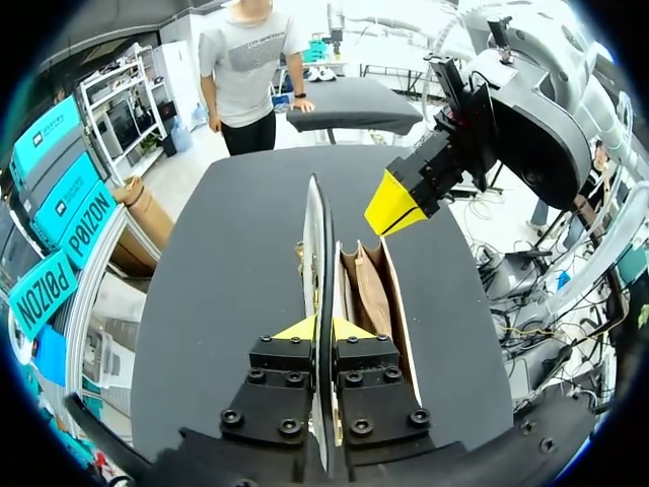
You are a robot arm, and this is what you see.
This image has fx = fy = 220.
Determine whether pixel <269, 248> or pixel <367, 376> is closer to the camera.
pixel <367, 376>
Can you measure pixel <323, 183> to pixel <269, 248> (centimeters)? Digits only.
22.6
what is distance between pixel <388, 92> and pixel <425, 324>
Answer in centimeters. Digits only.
150.6
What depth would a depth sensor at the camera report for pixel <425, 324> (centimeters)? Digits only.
30.1
